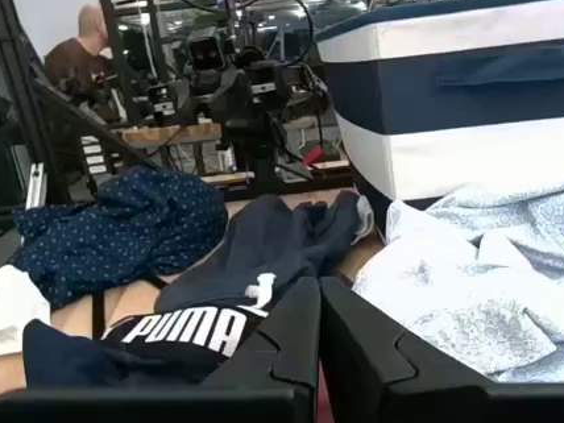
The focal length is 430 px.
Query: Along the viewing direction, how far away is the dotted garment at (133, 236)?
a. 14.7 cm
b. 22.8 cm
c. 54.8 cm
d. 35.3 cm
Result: c
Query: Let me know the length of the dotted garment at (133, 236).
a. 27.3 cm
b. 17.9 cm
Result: a
